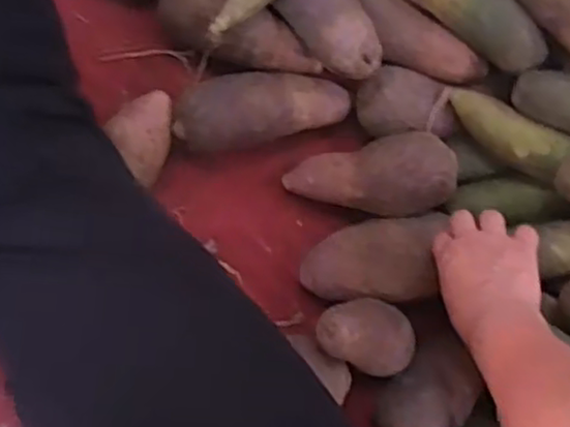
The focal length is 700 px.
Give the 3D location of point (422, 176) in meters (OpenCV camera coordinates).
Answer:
(0.132, -0.037, 0.685)

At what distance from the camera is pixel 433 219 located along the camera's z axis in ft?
2.388

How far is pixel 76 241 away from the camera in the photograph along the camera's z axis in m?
0.437

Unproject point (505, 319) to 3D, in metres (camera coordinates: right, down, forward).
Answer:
(0.154, 0.074, 0.511)

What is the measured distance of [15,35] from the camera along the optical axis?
1.419ft

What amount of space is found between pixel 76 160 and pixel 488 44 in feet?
1.476

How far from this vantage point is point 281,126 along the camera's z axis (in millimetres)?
695

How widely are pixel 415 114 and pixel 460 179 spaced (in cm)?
9.7

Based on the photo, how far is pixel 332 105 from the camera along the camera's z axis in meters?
0.727

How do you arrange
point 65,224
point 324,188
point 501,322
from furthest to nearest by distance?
point 324,188 → point 501,322 → point 65,224

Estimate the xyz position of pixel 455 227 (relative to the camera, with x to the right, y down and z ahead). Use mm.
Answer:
(151, 12, 635)

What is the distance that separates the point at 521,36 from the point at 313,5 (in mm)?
205

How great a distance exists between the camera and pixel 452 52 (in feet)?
2.362

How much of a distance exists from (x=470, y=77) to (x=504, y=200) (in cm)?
13.1

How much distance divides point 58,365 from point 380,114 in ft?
1.365

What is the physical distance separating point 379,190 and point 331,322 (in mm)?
130

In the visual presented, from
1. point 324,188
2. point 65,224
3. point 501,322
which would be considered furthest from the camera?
point 324,188

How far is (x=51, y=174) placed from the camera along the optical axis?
42.7cm

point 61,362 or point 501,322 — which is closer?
point 61,362

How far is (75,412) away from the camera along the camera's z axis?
1.457 feet

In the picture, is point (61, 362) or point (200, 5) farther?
point (200, 5)

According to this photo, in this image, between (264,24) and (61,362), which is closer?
(61,362)

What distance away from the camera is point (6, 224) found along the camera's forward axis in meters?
0.424
